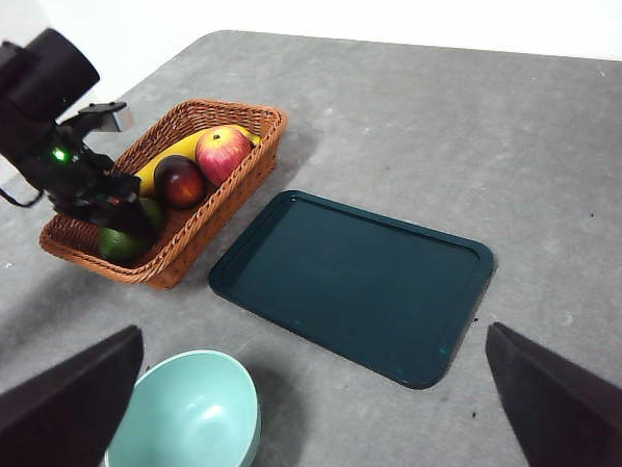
Q: The avocado located at 122,245 or the spot at pixel 392,80, farther from camera? Answer in a sentence.
A: When the avocado located at 122,245 and the spot at pixel 392,80 are compared by camera distance, the farther is the spot at pixel 392,80.
Q: Tell me the distance from the viewpoint to the dark green tray located at 352,280. Give it in inches. Answer in a sentence.
A: The camera sees the dark green tray located at 352,280 at a depth of 18.6 in.
Q: Give me the direct distance from the dark green tray located at 352,280 to the spot at pixel 392,80. Give it in inches. Answer in a sentence.
A: The estimated distance from the spot at pixel 392,80 to the dark green tray located at 352,280 is 15.0 in.
